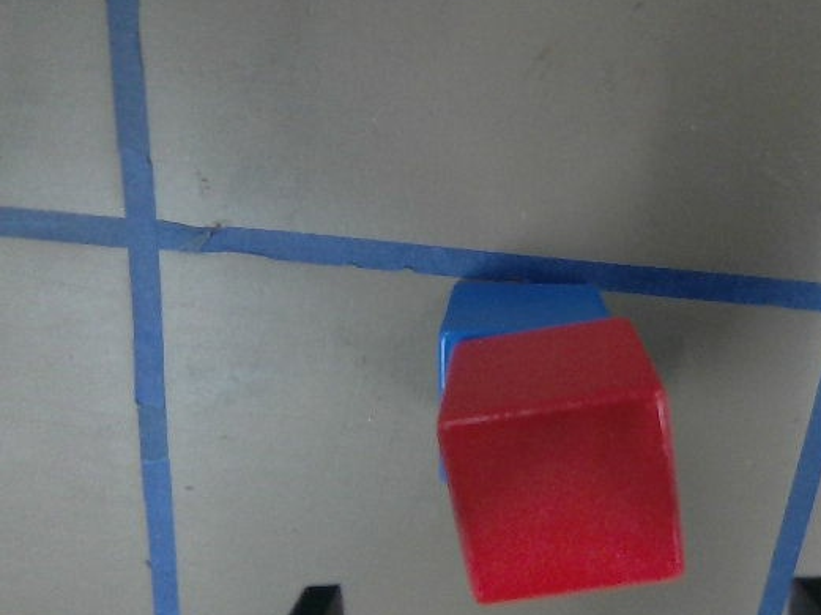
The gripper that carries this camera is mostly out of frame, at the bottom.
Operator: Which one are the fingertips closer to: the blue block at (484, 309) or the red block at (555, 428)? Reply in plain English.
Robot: The red block is closer.
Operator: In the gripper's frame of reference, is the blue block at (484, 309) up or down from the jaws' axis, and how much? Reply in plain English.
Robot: It's 5.9 cm up in the gripper's frame.
